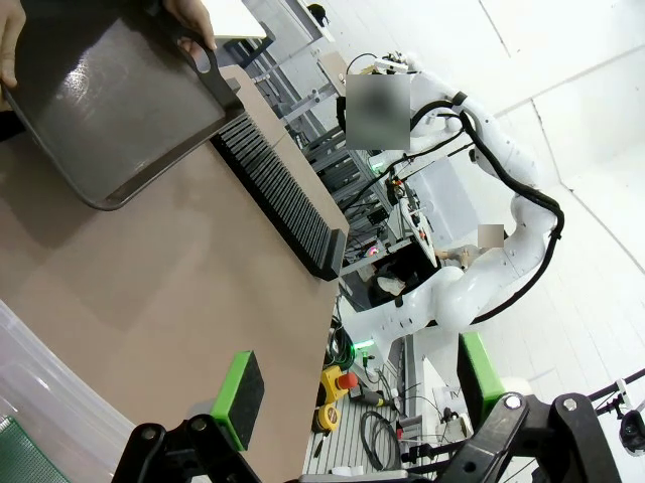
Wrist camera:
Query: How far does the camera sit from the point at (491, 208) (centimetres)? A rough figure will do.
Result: Somewhere near 395 cm.
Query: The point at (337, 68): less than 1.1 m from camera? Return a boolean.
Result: False
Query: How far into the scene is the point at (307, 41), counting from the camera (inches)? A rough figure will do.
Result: It's 126 in away.
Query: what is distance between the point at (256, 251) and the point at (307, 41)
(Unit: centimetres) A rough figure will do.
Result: Somewhere around 326 cm.
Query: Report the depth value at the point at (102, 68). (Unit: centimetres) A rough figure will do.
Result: That's 38 cm.
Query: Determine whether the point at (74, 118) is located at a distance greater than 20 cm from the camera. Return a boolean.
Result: True
